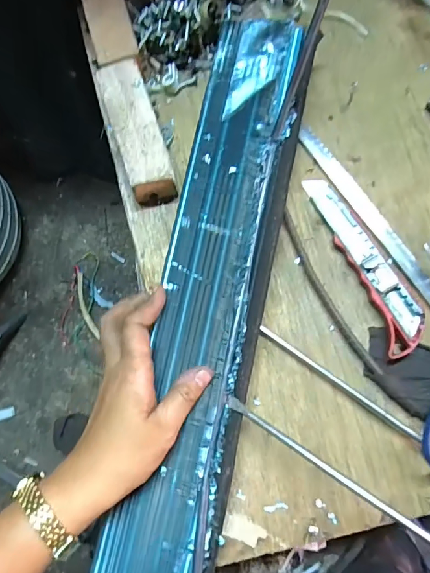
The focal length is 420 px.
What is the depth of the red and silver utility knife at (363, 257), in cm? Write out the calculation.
Opposite edges: (323, 180), (411, 352)
Actual span across the view ~ 15.7 cm
Apparent span = sqrt((411 - 323)**2 + (352 - 180)**2) = 193 px
Distance = focal length * actual span / apparent span = 420 * 15.7 / 193 = 34.2 cm
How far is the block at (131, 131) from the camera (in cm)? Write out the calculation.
Opposite edges: (113, 63), (161, 202)
Actual span across the view ~ 13.2 cm
Apparent span = sqrt((161 - 113)**2 + (202 - 63)**2) = 147 px
Distance = focal length * actual span / apparent span = 420 * 13.2 / 147 = 37.7 cm
